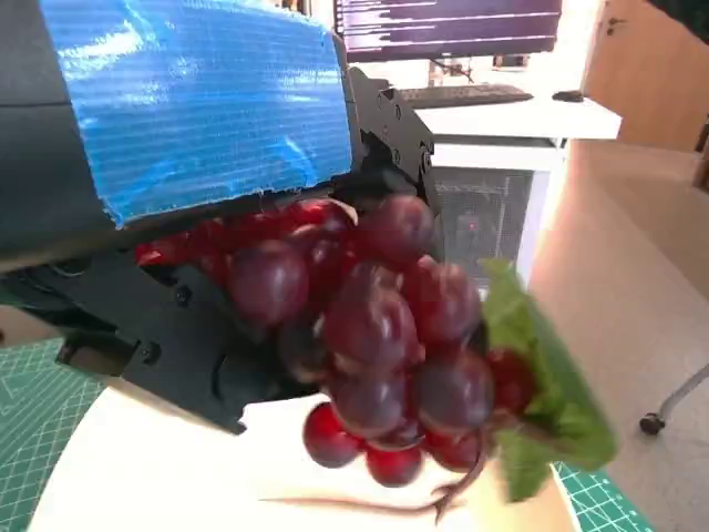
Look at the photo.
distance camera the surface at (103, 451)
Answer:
Somewhere near 8.7 in.
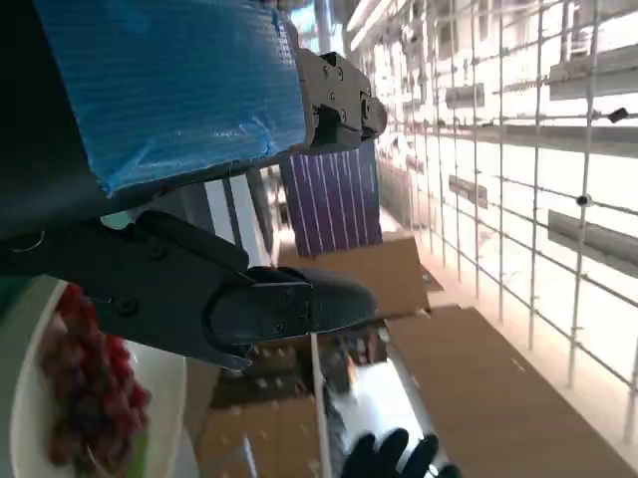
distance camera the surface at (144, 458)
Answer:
Somewhere near 15.0 in.
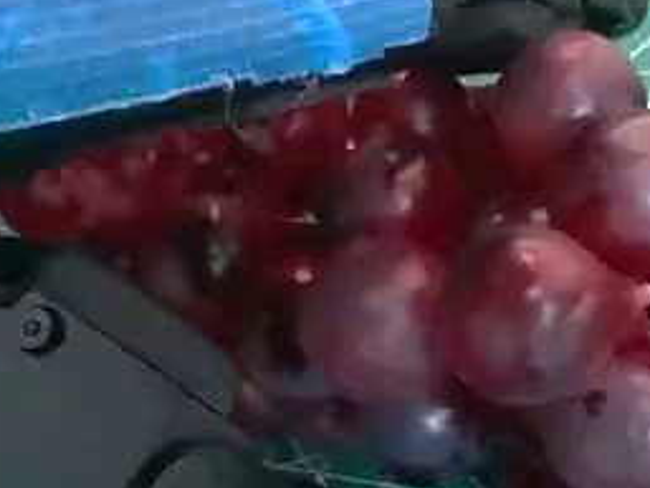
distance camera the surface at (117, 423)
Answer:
Somewhere near 3.5 in.
